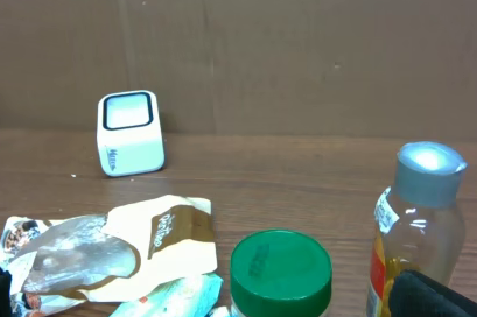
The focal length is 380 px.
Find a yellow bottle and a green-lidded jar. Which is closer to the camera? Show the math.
Yellow bottle: pixel (419, 230), depth ~ 20.0 cm
Green-lidded jar: pixel (281, 267), depth ~ 24.0 cm
Compare the depths: 20.0 < 24.0
Closer: yellow bottle
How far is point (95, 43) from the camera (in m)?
0.653
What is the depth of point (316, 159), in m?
0.547
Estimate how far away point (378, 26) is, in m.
0.528
